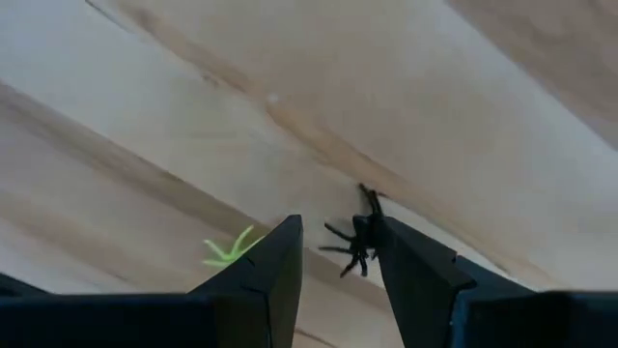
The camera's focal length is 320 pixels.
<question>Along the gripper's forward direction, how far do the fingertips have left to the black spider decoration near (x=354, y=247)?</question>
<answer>0.5 centimeters</answer>
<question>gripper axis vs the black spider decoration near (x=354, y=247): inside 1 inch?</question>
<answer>Yes</answer>
